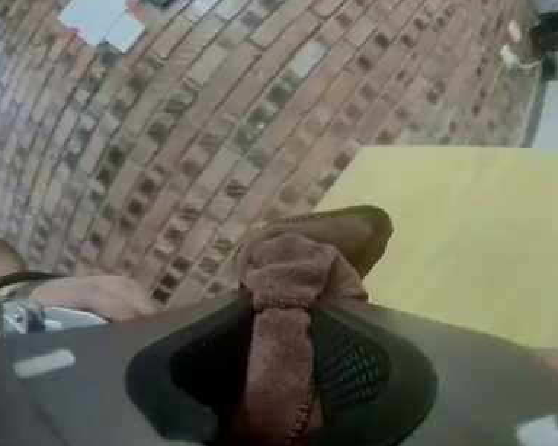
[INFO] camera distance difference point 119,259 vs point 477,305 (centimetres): 41.3
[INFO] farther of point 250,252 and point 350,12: point 350,12
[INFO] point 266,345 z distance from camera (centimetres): 10.1
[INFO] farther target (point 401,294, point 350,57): point 350,57
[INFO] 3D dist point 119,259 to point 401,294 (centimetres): 68.0
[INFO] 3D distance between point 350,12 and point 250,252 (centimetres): 70.5
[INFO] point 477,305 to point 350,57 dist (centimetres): 60.8
